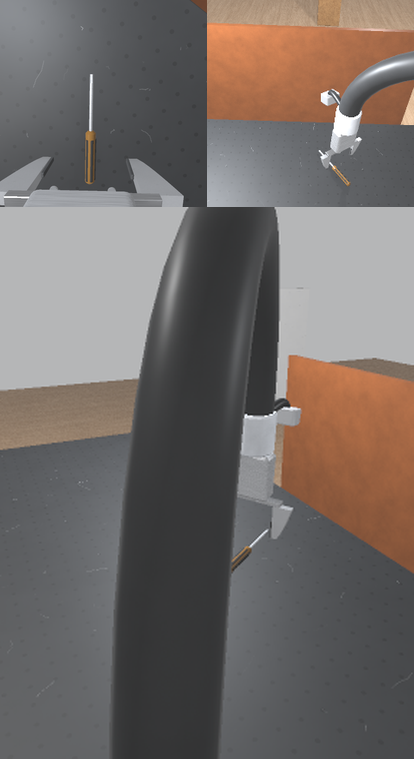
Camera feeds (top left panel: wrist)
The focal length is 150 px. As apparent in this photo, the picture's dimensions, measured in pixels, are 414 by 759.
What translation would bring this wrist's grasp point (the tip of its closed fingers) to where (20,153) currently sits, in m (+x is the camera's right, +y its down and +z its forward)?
(-0.095, 0.012, 0.050)

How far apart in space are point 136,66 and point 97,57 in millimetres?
44

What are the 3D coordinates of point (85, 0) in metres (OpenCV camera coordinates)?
(-0.019, -0.112, 0.167)

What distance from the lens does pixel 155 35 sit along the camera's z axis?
171 millimetres

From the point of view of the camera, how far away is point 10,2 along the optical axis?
169 millimetres

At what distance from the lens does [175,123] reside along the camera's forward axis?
18.6cm

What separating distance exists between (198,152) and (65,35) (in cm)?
21.0

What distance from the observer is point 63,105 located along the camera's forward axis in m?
0.186

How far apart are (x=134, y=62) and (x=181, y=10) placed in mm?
72

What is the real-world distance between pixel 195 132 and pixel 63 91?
16.6 cm

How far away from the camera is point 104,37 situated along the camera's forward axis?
0.172m

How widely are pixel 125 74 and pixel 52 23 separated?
100 millimetres

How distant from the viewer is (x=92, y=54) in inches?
6.91

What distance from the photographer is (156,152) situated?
0.192m

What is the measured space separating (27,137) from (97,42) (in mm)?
144

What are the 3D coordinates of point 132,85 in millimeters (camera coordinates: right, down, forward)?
(34, -21, 180)

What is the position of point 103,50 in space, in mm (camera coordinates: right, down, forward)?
(0, -60, 175)

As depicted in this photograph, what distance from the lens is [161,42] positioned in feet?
0.564

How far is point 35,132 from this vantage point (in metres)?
0.192
